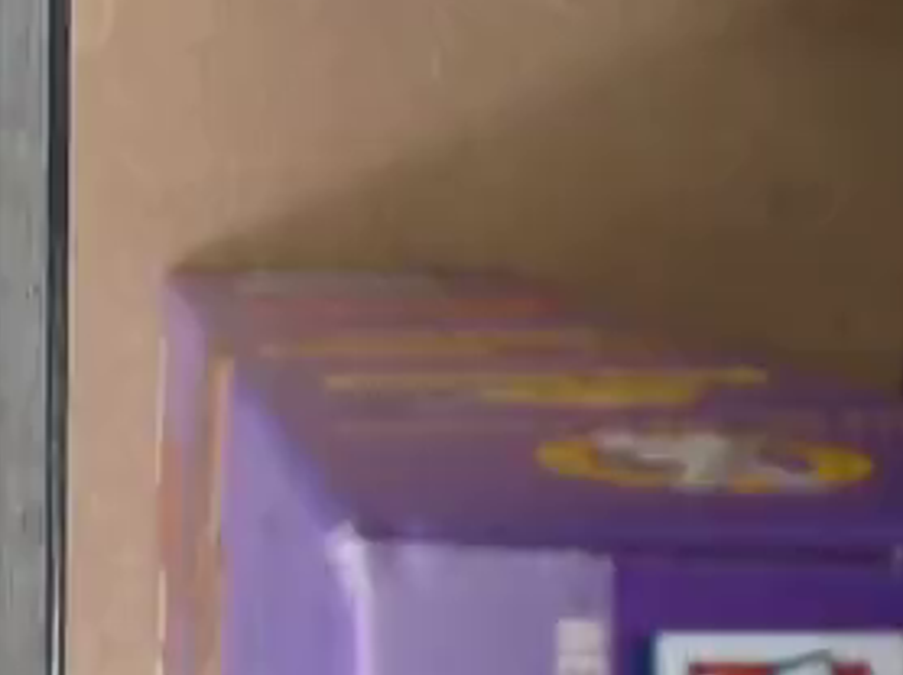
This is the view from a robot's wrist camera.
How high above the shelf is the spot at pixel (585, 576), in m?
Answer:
0.201
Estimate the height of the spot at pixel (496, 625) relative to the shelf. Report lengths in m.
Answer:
0.201
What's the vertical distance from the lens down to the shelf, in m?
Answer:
0.297
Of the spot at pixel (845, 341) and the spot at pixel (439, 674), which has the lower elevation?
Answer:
spot at pixel (845, 341)
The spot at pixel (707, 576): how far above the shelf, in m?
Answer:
0.201
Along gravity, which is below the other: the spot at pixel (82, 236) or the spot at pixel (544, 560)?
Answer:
spot at pixel (82, 236)
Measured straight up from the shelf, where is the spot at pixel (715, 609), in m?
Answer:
0.202
